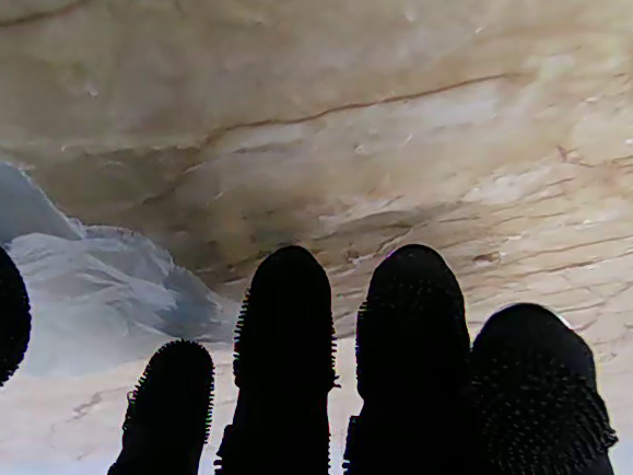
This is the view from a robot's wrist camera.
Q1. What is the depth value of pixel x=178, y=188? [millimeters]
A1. Close to 101 mm.

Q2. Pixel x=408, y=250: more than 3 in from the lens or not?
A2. Yes.

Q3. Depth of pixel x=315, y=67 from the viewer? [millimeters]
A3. About 79 mm from the camera.

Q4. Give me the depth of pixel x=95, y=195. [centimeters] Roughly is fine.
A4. Approximately 10 cm.

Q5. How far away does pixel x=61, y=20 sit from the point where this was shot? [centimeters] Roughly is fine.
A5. It's roughly 7 cm from the lens.

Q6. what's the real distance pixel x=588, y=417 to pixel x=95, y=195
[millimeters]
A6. Just about 86 mm.

